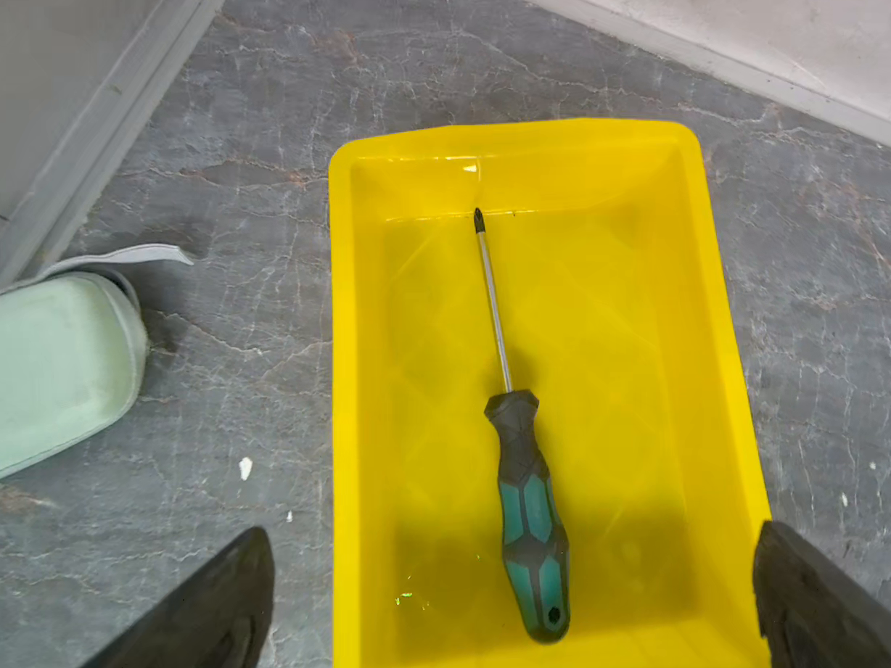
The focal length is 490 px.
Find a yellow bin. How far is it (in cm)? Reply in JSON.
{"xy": [591, 195], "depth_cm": 28.5}
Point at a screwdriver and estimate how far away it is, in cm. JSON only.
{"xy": [533, 530], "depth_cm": 22.5}
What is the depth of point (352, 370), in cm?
20.3
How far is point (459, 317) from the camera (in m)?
0.28
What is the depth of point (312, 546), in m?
0.25
